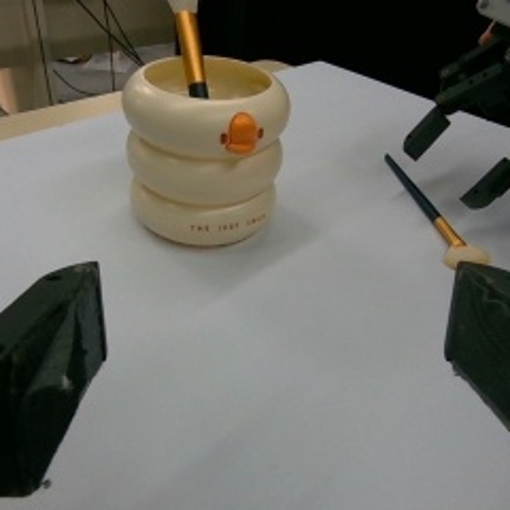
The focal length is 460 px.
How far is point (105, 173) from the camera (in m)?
0.377
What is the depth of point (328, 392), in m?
0.232
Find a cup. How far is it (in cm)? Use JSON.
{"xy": [205, 151], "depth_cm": 26.0}
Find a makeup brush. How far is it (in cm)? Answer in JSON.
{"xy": [464, 251], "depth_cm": 32.3}
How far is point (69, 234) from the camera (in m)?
0.311
